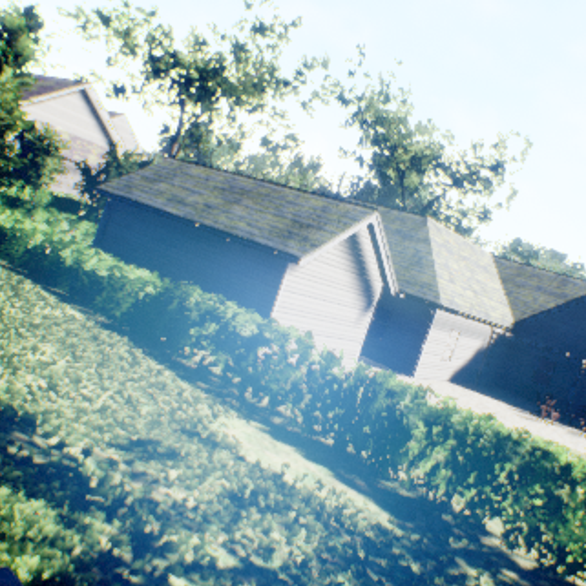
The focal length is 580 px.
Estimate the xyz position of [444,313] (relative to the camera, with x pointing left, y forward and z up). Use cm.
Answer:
(-689, 2566, -89)

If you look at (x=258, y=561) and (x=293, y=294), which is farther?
(x=293, y=294)

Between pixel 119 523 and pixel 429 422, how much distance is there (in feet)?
21.2

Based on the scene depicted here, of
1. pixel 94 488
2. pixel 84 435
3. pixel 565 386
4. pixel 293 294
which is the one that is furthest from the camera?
pixel 565 386

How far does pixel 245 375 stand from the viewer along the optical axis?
43.5 feet

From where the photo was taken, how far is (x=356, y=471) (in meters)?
10.7

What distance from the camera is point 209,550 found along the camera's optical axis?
18.5 feet

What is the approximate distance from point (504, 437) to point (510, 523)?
1411 mm

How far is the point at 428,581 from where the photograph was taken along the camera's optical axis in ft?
23.5

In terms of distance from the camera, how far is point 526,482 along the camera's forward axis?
9.32 meters

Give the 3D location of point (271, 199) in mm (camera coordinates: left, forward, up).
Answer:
(676, 20848, 3305)

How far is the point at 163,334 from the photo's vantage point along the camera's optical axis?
1533 centimetres

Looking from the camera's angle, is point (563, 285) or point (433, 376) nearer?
point (433, 376)

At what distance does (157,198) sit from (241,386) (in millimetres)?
11488

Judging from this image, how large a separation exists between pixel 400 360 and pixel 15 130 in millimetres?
36699

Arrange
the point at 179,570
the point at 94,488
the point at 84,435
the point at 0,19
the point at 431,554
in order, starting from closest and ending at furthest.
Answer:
the point at 179,570, the point at 94,488, the point at 84,435, the point at 431,554, the point at 0,19

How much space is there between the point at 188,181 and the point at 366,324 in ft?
29.4

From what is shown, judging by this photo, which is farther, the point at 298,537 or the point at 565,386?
the point at 565,386

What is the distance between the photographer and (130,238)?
22808mm

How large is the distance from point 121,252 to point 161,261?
2.48 m

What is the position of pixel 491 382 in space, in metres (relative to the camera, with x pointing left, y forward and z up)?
(-11.46, 32.33, -5.10)

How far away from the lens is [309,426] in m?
11.9

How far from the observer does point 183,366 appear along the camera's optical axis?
14.2 metres
